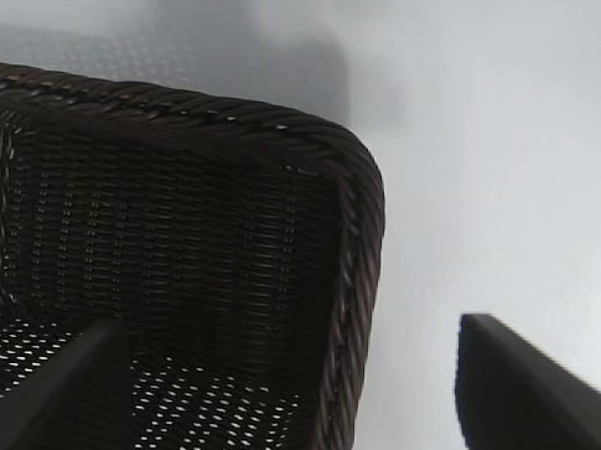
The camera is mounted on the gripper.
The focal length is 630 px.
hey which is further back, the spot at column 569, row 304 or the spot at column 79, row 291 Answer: That would be the spot at column 79, row 291.
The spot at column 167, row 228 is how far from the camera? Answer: Estimated at 364 mm.
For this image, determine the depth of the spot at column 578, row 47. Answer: Roughly 298 mm.
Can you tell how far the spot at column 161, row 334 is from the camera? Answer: It's 373 mm away.
